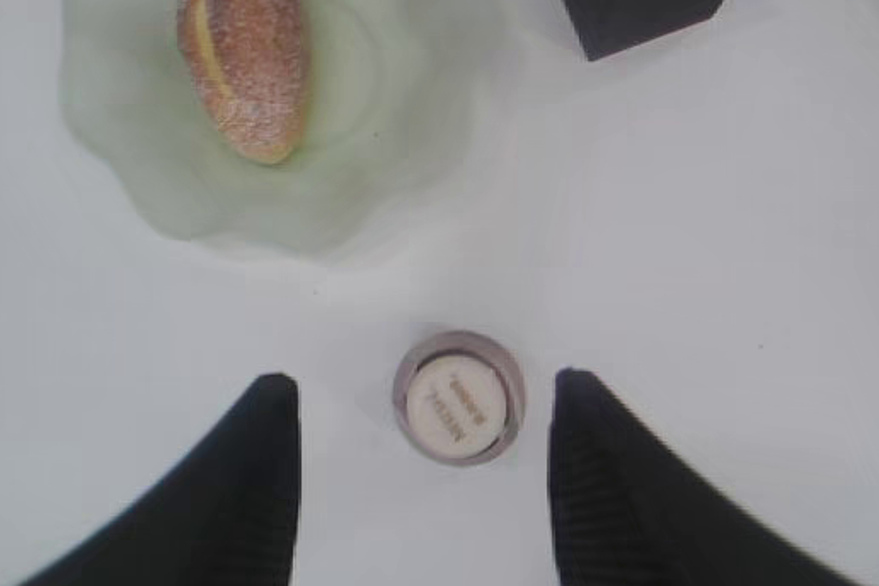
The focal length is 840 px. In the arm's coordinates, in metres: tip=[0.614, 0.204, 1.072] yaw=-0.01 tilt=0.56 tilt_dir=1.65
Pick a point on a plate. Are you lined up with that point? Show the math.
Plate: pixel (399, 0)
Going straight down, the gripper lands at: (444, 401)
Offset right in the picture: about -0.028 m
Offset up in the picture: about 0.211 m
Picture right, in the arm's axes = (cos(yaw), sin(yaw)) = (cos(-0.01), sin(-0.01)) = (1.000, -0.010)
Picture up, in the arm's axes = (-sin(yaw), cos(yaw)) = (0.010, 1.000)
Move = offset right * picture right + offset up * picture up = -0.028 * (1.000, -0.010) + 0.211 * (0.010, 1.000) = (-0.026, 0.211) m
Target = tip + move = (0.614, 0.204) + (-0.026, 0.211) = (0.588, 0.415) m
Length of the move = sqrt((-0.026)^2 + 0.211^2) = 0.213 m
Lined up (within 0.02 m)? 0.213 >= 0.02, so no
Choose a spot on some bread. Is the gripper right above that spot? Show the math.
Bread: pixel (244, 45)
Going straight down, the gripper lands at: (444, 401)
Offset right in the picture: about -0.097 m
Offset up in the picture: about 0.161 m
Picture right, in the arm's axes = (cos(yaw), sin(yaw)) = (cos(-0.01), sin(-0.01)) = (1.000, -0.010)
Picture up, in the arm's axes = (-sin(yaw), cos(yaw)) = (0.010, 1.000)
Move = offset right * picture right + offset up * picture up = -0.097 * (1.000, -0.010) + 0.161 * (0.010, 1.000) = (-0.095, 0.162) m
Target = tip + move = (0.614, 0.204) + (-0.095, 0.162) = (0.519, 0.366) m
Length of the move = sqrt((-0.095)^2 + 0.162^2) = 0.188 m
Lined up (within 0.02 m)? 0.188 >= 0.02, so no
